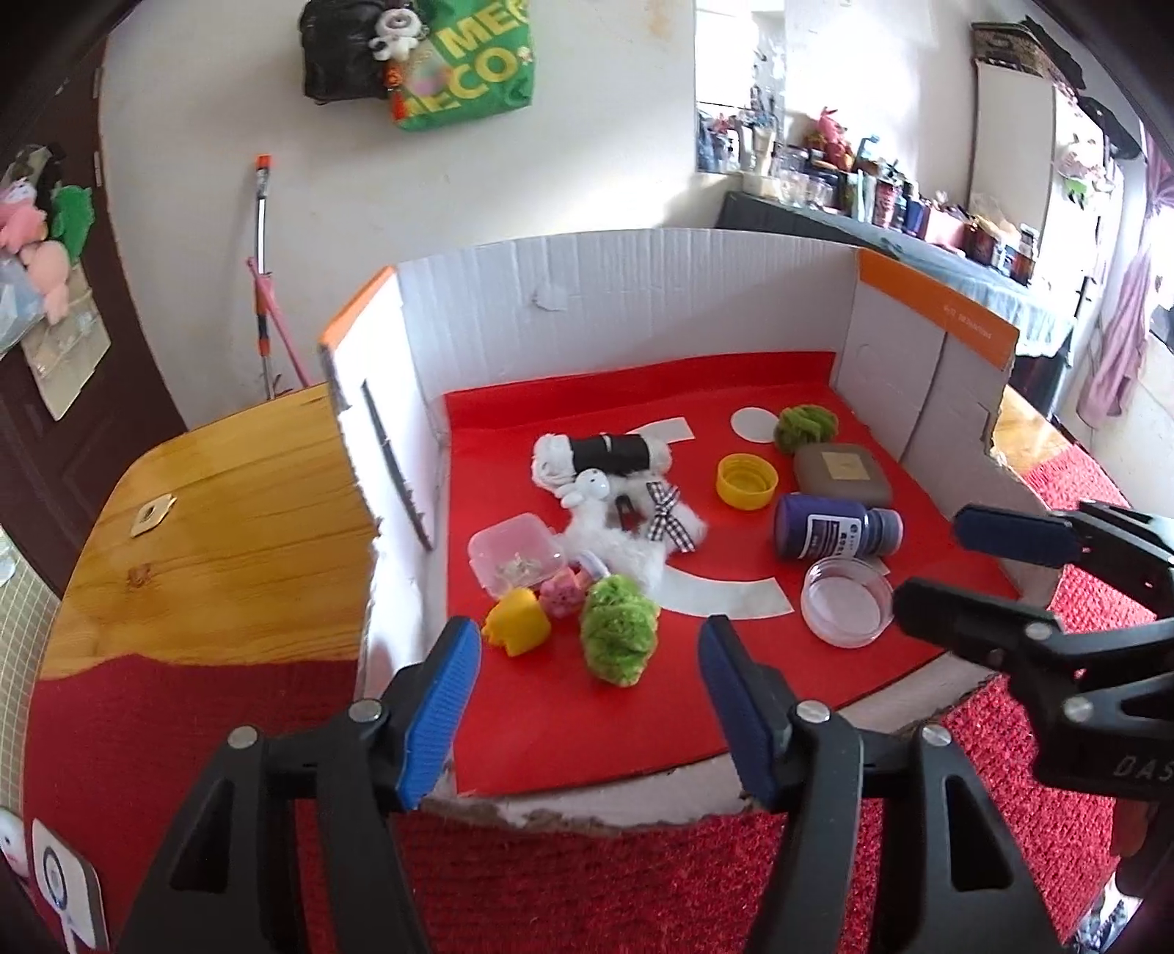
Input: If you number the objects in this photo along a horizontal line so that the green pom-pom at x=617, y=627 gets a smaller number than the purple bottle at x=813, y=528, do you start counting from the left or right?
[A] left [B] right
Output: A
Input: To widen the gap between the green pom-pom and the purple bottle at x=813, y=528 by moving only the purple bottle at x=813, y=528, should it be shoved right or left in the image?
[A] left [B] right
Output: B
